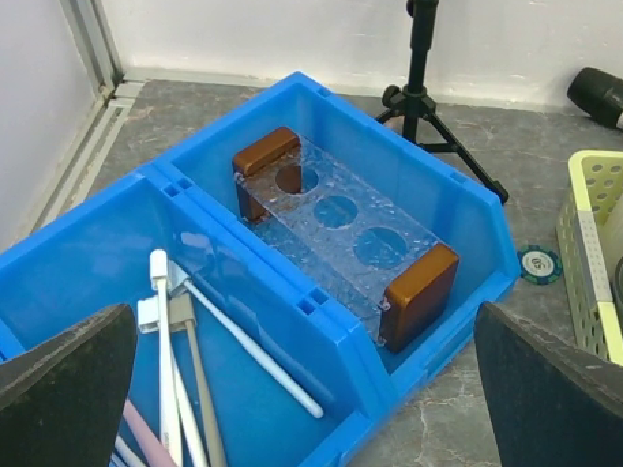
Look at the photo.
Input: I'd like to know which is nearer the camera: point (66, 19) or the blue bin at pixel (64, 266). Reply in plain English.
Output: From the camera's viewpoint, the closer of point (66, 19) and the blue bin at pixel (64, 266) is the blue bin at pixel (64, 266).
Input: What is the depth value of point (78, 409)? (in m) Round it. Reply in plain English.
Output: In this image, the depth of point (78, 409) is roughly 0.11 meters.
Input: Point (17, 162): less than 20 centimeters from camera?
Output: No.
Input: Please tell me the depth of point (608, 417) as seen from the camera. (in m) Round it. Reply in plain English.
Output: Looking through the camera, point (608, 417) is about 0.08 meters away.
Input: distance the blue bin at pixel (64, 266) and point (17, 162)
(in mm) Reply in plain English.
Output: Going straight from the blue bin at pixel (64, 266) to point (17, 162) covers 219 millimeters.
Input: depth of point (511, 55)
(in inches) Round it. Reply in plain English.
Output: In camera coordinates, point (511, 55) has a depth of 24 inches.
